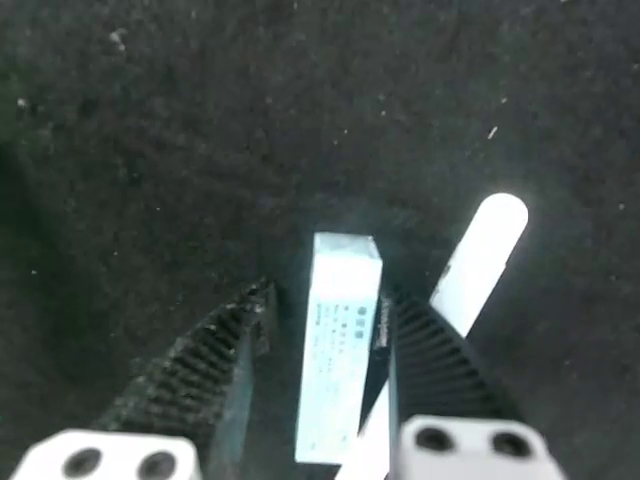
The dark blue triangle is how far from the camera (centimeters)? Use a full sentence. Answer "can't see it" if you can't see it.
can't see it
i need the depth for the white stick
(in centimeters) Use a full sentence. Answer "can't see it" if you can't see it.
The camera sees the white stick at a depth of 11.6 cm.
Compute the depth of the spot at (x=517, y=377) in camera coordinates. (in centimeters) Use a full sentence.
Along the camera's viewing axis, the spot at (x=517, y=377) is 13.0 cm out.
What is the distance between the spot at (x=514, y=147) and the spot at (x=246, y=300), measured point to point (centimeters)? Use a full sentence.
The spot at (x=246, y=300) lies at a distance from the spot at (x=514, y=147) of about 7.5 cm.
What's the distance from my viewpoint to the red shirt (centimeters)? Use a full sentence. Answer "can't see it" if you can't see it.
can't see it
